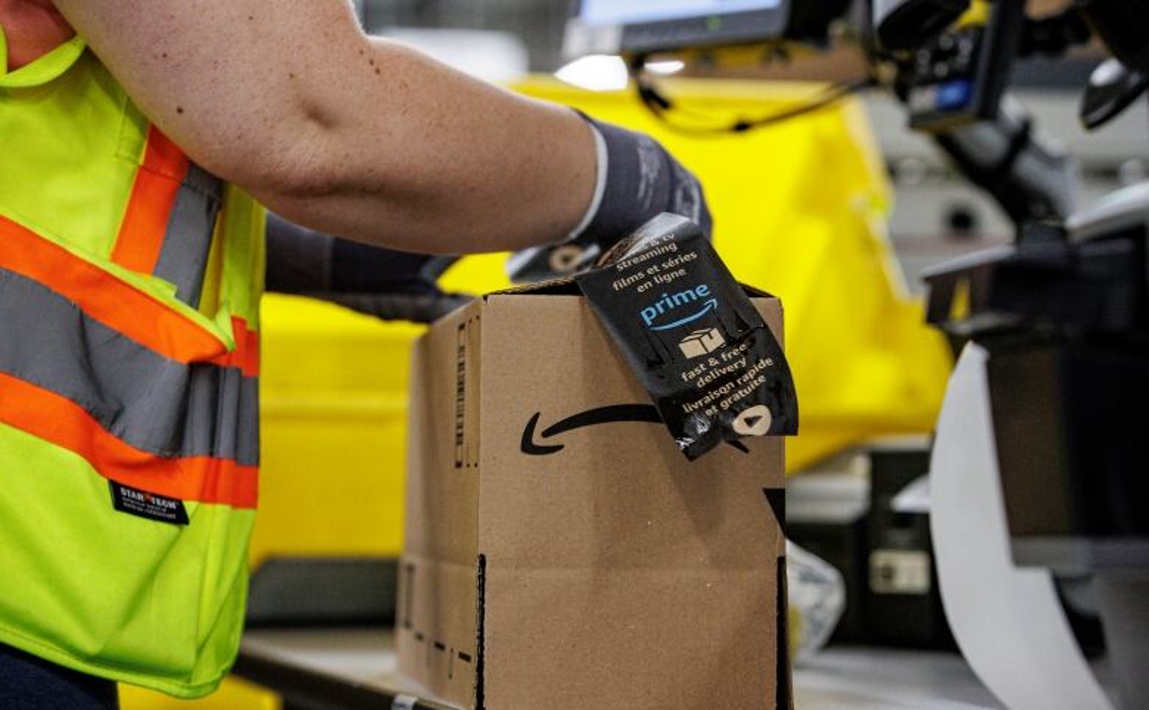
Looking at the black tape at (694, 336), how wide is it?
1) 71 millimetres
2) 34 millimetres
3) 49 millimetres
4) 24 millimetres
1)
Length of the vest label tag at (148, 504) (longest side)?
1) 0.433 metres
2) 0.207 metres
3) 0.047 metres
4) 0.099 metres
3)
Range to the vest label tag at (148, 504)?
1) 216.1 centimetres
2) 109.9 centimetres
2)
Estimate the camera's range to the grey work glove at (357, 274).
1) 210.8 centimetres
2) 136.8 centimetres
2)
